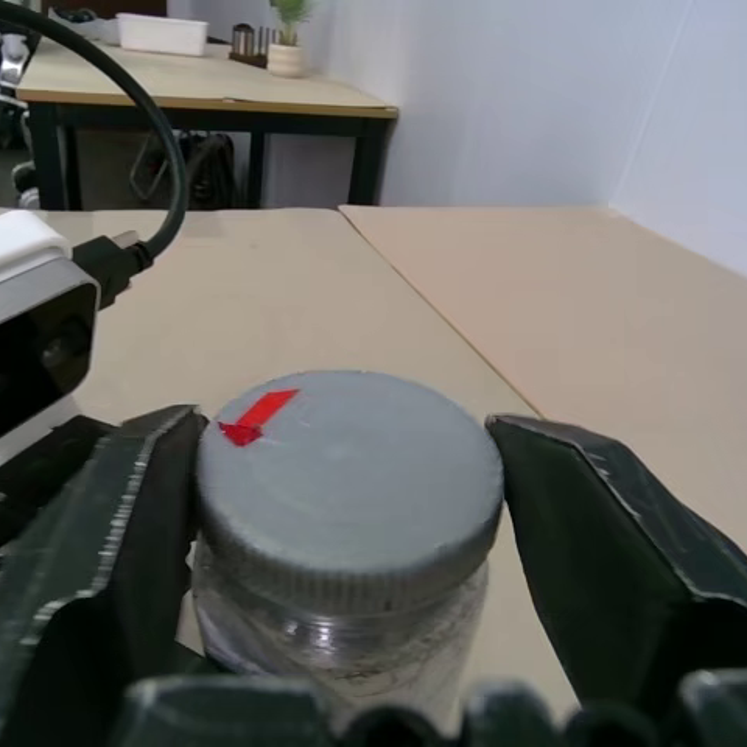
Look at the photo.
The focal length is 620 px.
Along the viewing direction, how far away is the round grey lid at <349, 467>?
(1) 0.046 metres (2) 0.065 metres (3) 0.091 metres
3
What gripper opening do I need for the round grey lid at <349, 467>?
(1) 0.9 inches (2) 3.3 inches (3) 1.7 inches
3
